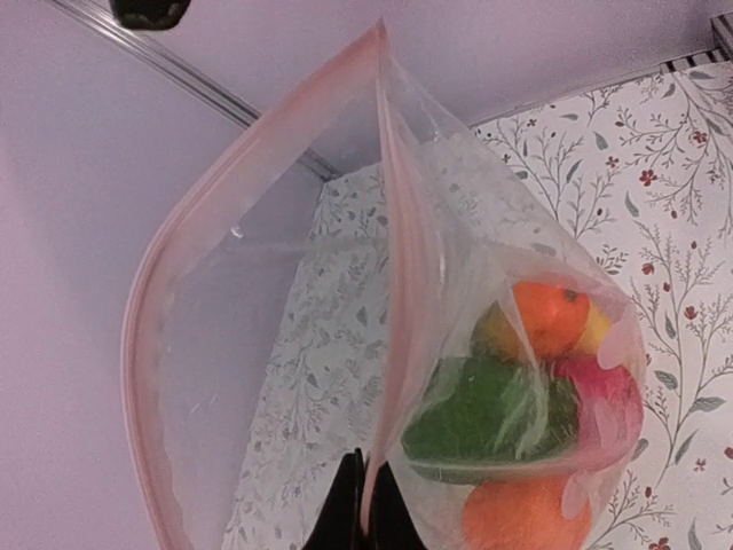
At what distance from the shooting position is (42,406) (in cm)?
38.5

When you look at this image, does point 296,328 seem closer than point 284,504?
No

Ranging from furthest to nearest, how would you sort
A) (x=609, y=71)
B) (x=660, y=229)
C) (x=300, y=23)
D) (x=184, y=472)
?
(x=184, y=472)
(x=300, y=23)
(x=609, y=71)
(x=660, y=229)

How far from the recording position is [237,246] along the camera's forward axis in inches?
25.42

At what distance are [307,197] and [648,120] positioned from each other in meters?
0.61

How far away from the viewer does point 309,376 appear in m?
0.54

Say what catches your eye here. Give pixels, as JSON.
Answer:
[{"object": "pale pinkish press-seal zipper", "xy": [172, 269]}, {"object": "orange fruit", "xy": [550, 315]}]

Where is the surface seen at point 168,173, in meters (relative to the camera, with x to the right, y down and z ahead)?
(-0.313, -0.156, 0.566)

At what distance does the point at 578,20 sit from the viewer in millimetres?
367

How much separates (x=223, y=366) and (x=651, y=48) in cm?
78.7

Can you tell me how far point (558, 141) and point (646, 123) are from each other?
11.0cm

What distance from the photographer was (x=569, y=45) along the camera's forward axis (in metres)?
0.40

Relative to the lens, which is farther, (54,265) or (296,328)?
(296,328)

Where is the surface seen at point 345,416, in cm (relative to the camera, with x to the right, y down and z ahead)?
(-2.2, 18.2, 46.3)

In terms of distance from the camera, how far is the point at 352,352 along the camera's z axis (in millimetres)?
502

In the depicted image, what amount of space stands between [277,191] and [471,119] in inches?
14.86

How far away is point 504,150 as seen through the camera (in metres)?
0.46

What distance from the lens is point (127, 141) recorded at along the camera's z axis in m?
0.52
